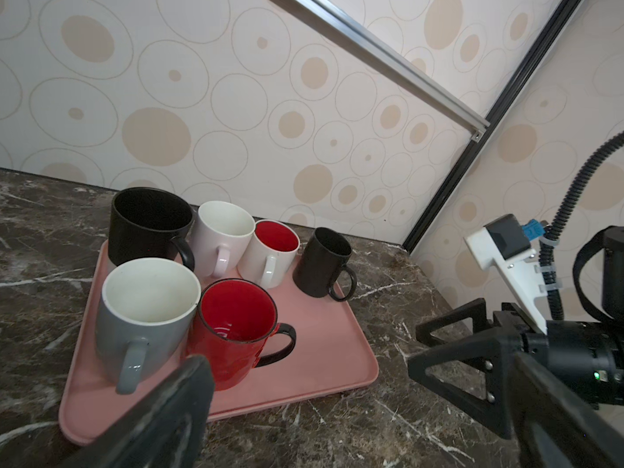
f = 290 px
Pushing the handle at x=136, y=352 to the red mug at x=235, y=323 moves it, in depth from the camera, farther
To reach the red mug at x=235, y=323, the pink tray at x=332, y=363 would have to move horizontally in the image, toward the left.
If the pink tray at x=332, y=363 were picked up and set down at the handle, it would have traveled across the image to the left.
Side of the white mug at x=265, y=262 the gripper is on (as seen in the image): right
Toward the white mug at x=265, y=262, the handle must move in the image in this vertical direction: up.
Sliding the white mug at x=265, y=262 over to the pink tray at x=332, y=363 would move it in the image in this vertical direction: down.
the depth move for the pink tray at x=332, y=363 to reach the handle, relative to the camera, is closer
